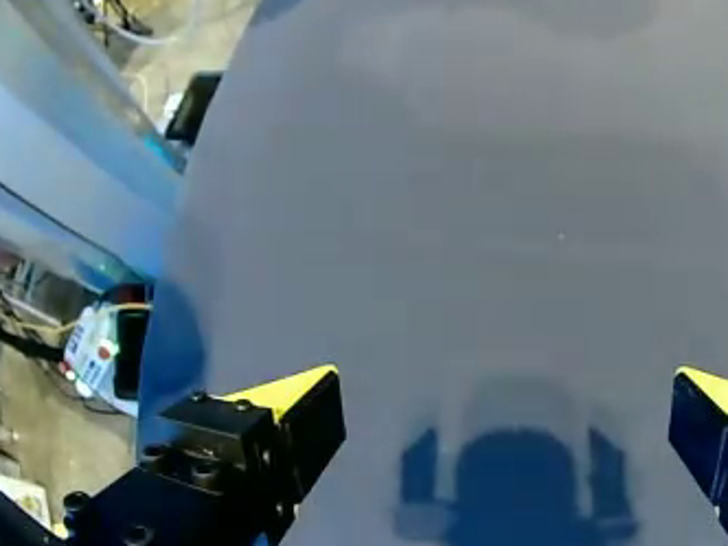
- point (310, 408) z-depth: 11 centimetres.
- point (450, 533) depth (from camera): 24 centimetres.
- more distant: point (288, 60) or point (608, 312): Point (288, 60).
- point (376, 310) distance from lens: 29 centimetres.
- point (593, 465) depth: 22 centimetres.
